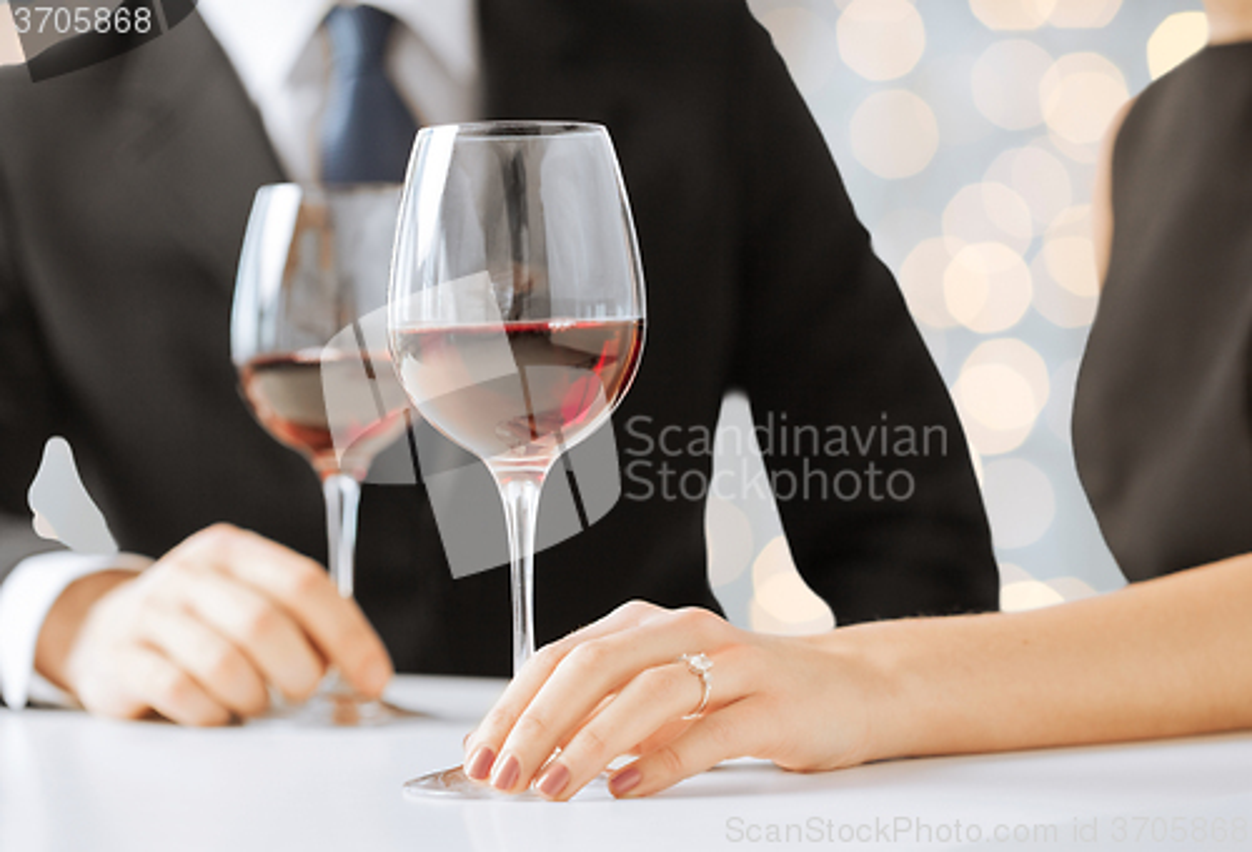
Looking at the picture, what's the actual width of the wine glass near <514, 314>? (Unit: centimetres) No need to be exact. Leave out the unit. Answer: 8
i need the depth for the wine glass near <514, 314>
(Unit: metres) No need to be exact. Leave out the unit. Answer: 0.56
